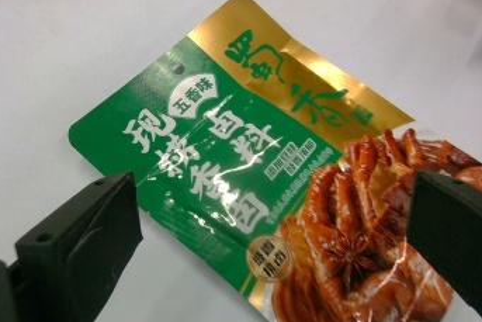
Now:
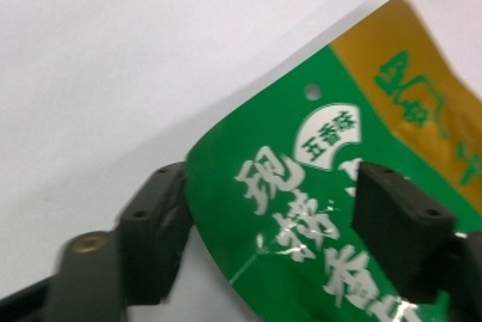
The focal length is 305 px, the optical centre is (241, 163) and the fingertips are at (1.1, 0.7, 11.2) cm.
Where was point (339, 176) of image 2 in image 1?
[202, 121]
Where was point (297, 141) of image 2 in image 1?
[169, 102]
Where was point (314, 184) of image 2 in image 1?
[183, 129]
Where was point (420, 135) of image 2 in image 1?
[265, 84]
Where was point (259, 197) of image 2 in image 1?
[143, 141]
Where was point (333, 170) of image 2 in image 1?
[198, 118]
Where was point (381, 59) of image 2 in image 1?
[230, 38]
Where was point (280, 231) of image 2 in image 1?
[160, 161]
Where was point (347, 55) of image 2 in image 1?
[202, 40]
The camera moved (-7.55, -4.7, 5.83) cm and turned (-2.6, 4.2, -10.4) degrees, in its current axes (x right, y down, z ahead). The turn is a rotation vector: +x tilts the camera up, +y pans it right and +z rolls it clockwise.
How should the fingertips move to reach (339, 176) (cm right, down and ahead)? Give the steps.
Same point in image 1: (202, 121)
Lens distortion: small
With the camera's turn undone = (202, 121) rotated by (2.6, -4.2, 10.4) degrees = (188, 98)
Disparity in x = 188 - 339 = -151 px
Pixels from centre = 188 - 241 = -53 px
Depth = (focal length · move right - pixels from centre · move ahead) / disparity = (305 · (-7.55) - (-53) · 5.83) / (-151) = (-2302.75 - (-308.99)) / (-151) = -1993.76 / (-151) = 13.2 cm
Right of the camera = (x - centre x) · depth / focal length = (339 - 241) · 13.2 / 305 = 4.2 cm
Down from the camera = (y - centre y) · depth / focal length = (176 - 163) · 13.2 / 305 = 0.6 cm
From the fingertips = (right, down, depth) - fingertips = (4.2, 0.6, 13.2) - (1.1, 0.7, 11.2) = (3.1, -0.1, 2.0) cm
Would closing now pinch that exact spot? no
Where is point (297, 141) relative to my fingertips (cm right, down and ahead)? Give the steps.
Same point in image 1: (169, 102)
Lens distortion: small
With the camera's turn undone = (169, 102) rotated by (2.6, -4.2, 10.4) degrees = (158, 72)
Disparity in x = 158 - 297 = -139 px
Pixels from centre = 158 - 241 = -83 px
Depth = (focal length · move right - pixels from centre · move ahead) / disparity = (305 · (-7.55) - (-83) · 5.83) / (-139) = (-2302.75 - (-483.89)) / (-139) = -1818.86 / (-139) = 13.1 cm
Right of the camera = (x - centre x) · depth / focal length = (297 - 241) · 13.1 / 305 = 2.4 cm
Down from the camera = (y - centre y) · depth / focal length = (141 - 163) · 13.1 / 305 = -0.9 cm
From the fingertips = (right, down, depth) - fingertips = (2.4, -0.9, 13.1) - (1.1, 0.7, 11.2) = (1.3, -1.6, 1.9) cm
Would closing now pinch that exact spot? no
